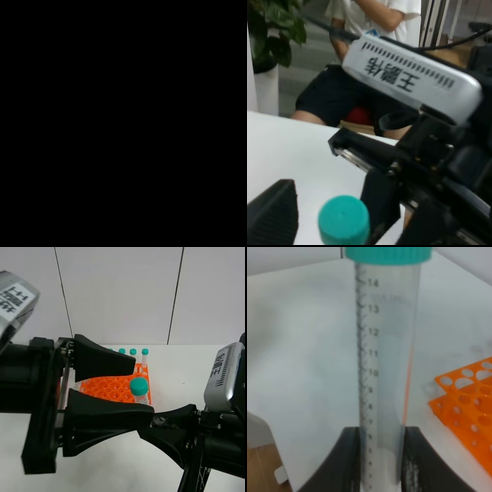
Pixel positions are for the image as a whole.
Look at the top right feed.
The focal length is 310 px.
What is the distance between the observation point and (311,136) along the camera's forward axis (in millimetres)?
683

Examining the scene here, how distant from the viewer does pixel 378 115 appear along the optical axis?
111.0 centimetres

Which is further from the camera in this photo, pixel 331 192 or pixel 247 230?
pixel 331 192

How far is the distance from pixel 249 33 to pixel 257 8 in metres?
0.099

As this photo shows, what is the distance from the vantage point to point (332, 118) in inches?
44.19

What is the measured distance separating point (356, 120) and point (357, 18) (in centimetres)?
38.7

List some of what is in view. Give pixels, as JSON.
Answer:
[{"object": "teal cap", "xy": [343, 219]}]

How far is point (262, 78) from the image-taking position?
4.418 ft

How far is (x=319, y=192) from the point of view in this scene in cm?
54.9

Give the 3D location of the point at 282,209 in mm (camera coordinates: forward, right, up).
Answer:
(116, -32, -32)

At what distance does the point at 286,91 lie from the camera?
1.898 metres

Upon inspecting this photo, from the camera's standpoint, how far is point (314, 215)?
509mm

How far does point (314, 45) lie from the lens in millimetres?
2545

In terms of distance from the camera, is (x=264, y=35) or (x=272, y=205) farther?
(x=264, y=35)

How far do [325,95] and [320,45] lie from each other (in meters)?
1.571

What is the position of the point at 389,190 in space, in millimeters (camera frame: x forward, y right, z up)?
(191, 13, -42)

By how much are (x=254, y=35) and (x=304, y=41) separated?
0.191 m
